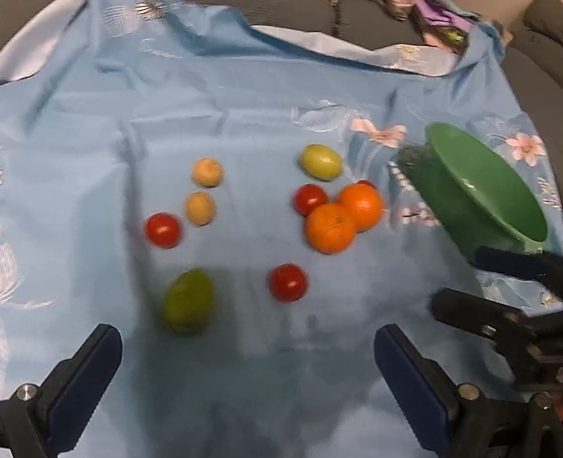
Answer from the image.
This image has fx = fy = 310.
Which is the far one, point <159, 203> or point <97, 87>? Reply in plain English.
Answer: Between point <159, 203> and point <97, 87>, the object deeper in the scene is point <97, 87>.
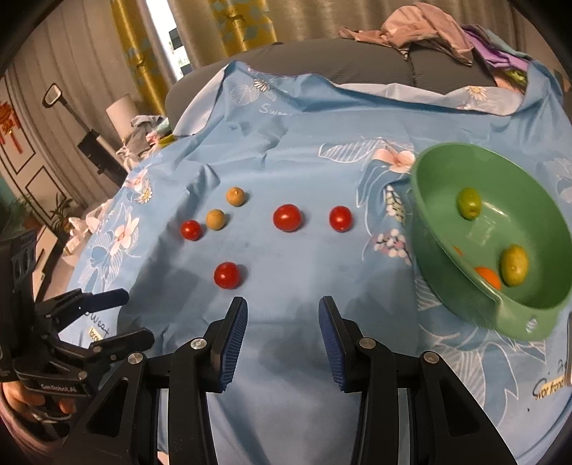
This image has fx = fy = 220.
Which is the far one, point <410, 329> or point <136, 303>? Reply in plain English.
Answer: Between point <410, 329> and point <136, 303>, the object deeper in the scene is point <136, 303>.
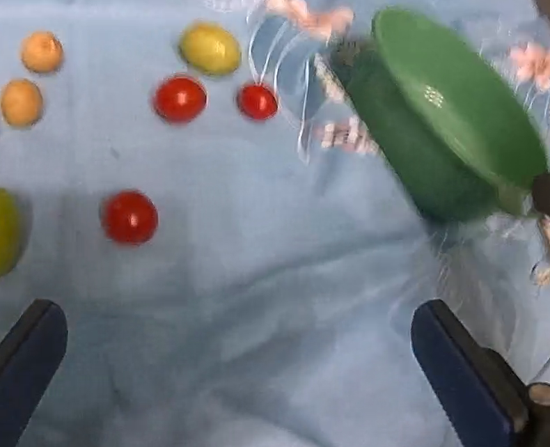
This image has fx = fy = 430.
Which is the far one, point <209, 65> or point <376, 6>? Reply in plain English.
Answer: Between point <209, 65> and point <376, 6>, the object deeper in the scene is point <376, 6>.
